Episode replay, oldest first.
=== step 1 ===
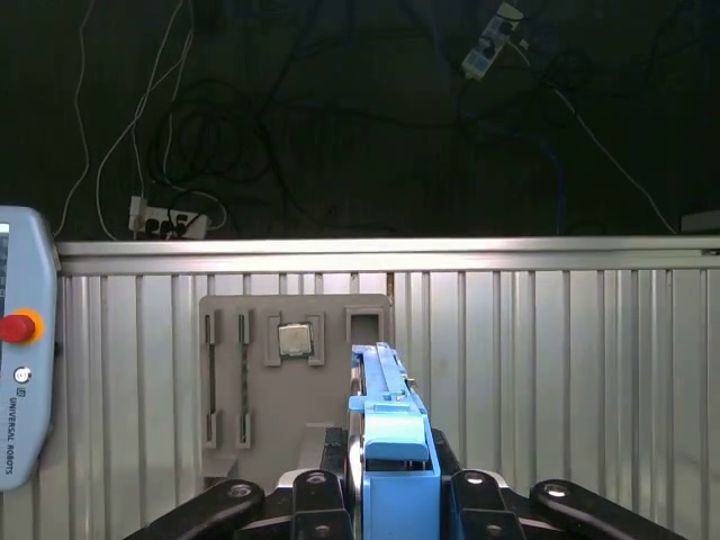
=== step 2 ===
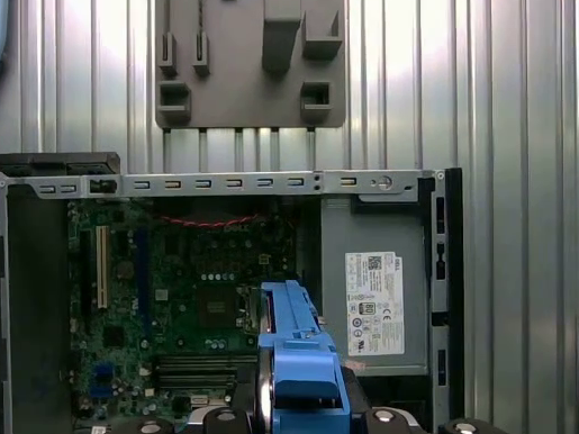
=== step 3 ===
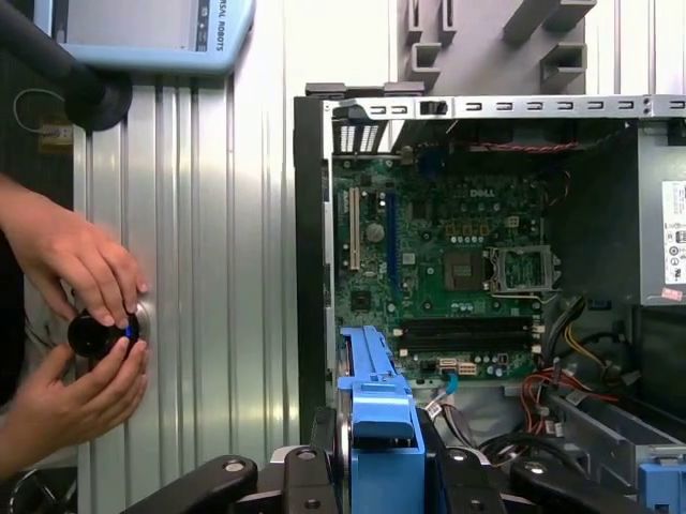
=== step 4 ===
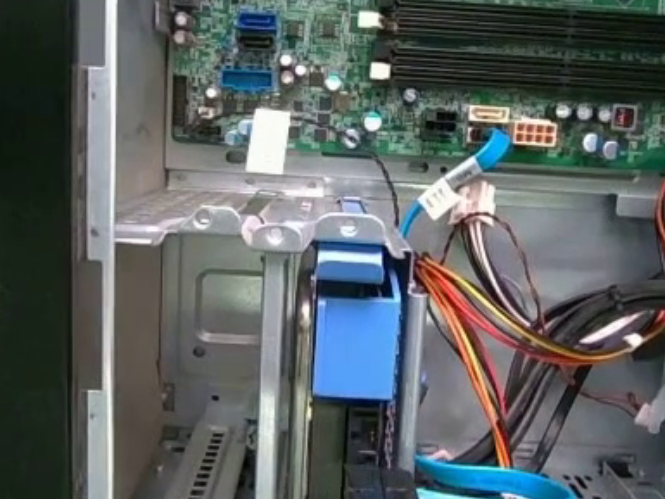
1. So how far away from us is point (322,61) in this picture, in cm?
Roughly 29.6 cm.
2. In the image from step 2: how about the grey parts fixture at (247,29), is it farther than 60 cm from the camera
Nope.
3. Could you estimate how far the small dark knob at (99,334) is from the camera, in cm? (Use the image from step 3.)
42.2 cm, roughly.
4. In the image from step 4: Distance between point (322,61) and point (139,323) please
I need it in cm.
Roughly 13.7 cm in a straight line.
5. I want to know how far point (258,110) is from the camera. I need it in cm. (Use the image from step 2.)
Around 48.3 cm.
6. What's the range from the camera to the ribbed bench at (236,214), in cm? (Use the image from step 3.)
Around 47.1 cm.
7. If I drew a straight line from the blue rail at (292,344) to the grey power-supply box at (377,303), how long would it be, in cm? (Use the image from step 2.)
About 20.7 cm, straight-line.
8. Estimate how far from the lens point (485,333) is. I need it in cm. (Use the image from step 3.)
Its depth is about 44.9 cm.
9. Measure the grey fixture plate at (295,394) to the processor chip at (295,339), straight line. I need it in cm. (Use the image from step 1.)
Looks like 6.3 cm.
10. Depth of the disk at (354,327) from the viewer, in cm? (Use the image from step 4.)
About 17.3 cm from the camera.
